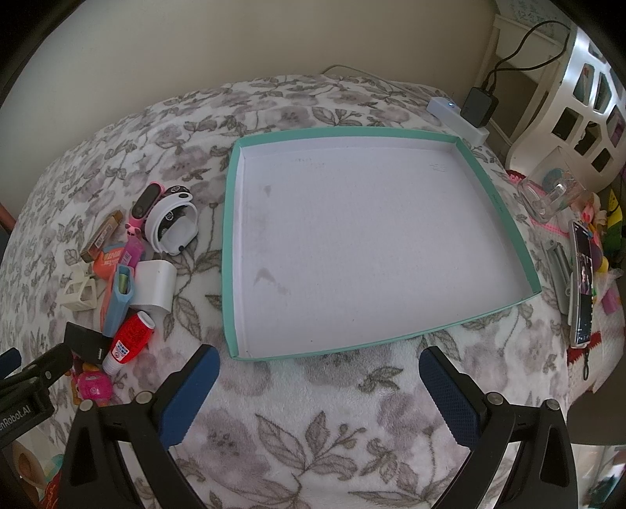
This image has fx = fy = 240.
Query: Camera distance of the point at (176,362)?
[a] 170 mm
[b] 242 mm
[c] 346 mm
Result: a
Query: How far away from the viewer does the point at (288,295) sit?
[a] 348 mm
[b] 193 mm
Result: b
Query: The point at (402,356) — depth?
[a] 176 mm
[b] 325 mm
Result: a
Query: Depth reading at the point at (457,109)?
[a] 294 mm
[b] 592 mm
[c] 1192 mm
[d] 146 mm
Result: a
